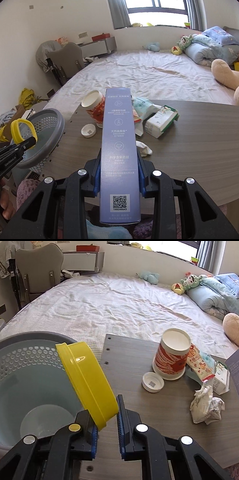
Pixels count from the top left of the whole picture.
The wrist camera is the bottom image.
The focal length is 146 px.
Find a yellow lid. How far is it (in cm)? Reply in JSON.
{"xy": [87, 380], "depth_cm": 8.2}
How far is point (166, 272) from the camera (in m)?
1.389
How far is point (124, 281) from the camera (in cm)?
121.3
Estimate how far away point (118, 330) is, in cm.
56.1
